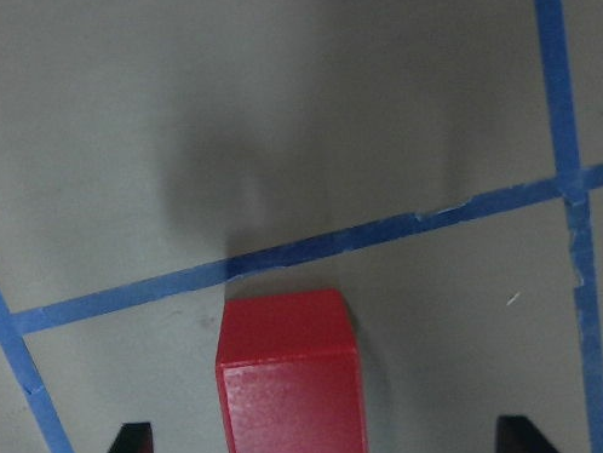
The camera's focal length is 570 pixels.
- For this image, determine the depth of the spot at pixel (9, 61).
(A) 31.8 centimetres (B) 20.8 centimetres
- B
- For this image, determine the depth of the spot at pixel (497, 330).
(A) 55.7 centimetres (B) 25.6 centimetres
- B
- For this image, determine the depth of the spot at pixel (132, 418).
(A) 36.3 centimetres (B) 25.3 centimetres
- B
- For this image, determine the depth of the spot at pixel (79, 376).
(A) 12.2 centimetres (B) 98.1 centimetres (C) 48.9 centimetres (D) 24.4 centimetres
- D
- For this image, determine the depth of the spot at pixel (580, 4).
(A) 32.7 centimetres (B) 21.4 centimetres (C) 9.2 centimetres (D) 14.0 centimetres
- B
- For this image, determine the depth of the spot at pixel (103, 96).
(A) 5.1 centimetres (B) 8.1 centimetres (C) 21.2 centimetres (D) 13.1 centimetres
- C
